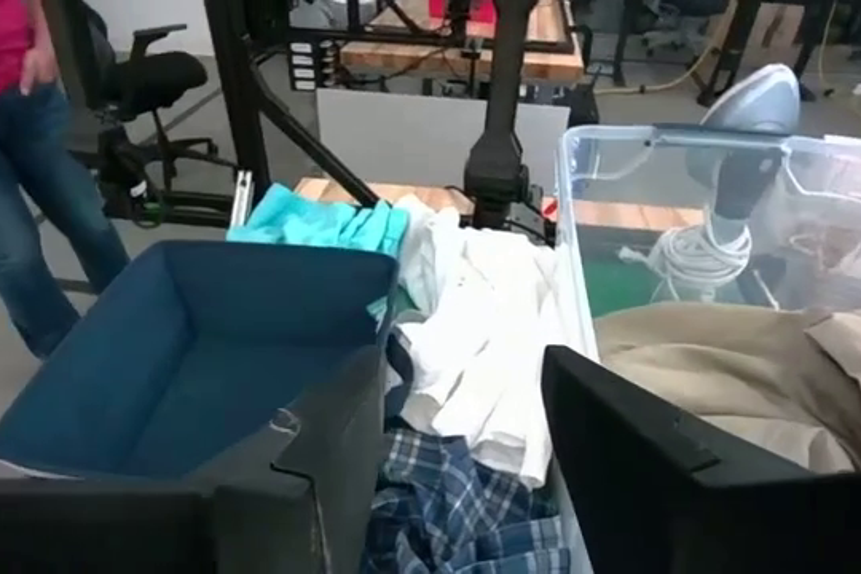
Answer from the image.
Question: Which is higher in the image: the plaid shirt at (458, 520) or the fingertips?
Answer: the fingertips

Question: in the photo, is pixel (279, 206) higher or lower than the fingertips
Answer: higher

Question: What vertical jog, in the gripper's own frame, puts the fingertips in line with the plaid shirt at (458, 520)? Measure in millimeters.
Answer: 232 millimeters down

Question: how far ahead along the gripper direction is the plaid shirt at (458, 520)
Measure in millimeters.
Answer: approximately 192 millimeters

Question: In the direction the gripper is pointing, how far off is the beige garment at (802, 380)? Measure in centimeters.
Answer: approximately 27.1 centimeters

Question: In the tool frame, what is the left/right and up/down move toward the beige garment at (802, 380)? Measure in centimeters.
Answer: 29.8 centimeters right, then 16.5 centimeters down

